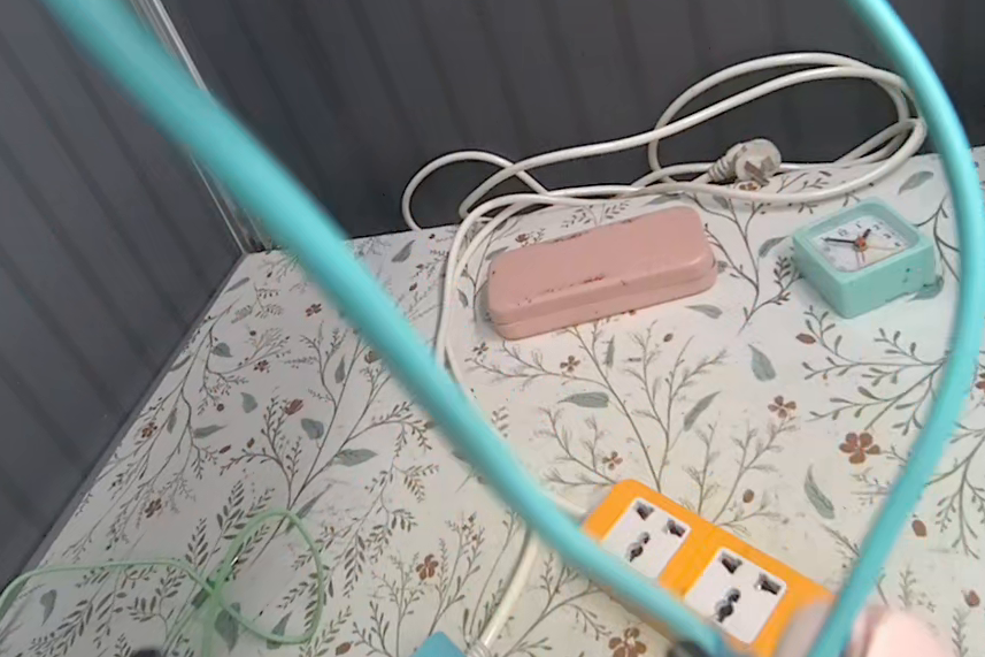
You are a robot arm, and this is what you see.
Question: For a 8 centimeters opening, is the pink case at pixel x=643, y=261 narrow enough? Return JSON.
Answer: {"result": true}

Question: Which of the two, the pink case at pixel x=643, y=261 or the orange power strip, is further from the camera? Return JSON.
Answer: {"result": "pink case"}

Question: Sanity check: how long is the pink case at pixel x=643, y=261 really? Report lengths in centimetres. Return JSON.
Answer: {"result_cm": 16}

